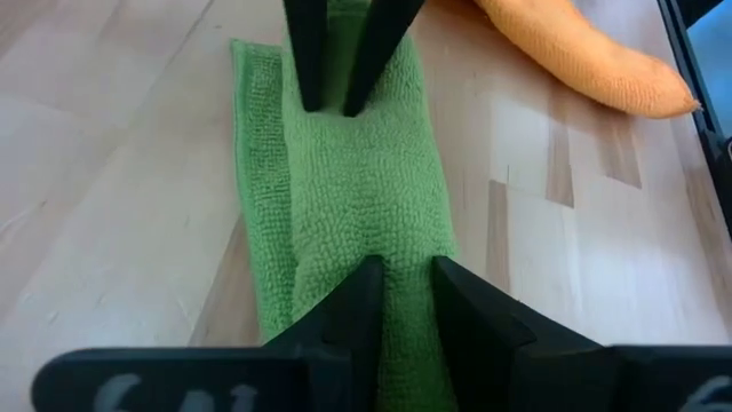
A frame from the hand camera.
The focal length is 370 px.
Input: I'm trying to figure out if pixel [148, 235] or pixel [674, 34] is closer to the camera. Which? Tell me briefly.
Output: pixel [148, 235]
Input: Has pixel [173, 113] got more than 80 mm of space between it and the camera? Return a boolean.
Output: true
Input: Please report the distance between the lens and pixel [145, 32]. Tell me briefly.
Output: Its depth is about 139 mm.
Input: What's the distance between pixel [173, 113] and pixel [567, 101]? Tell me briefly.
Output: Best guess: 186 mm.
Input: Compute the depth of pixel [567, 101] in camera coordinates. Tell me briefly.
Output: Somewhere near 192 mm.
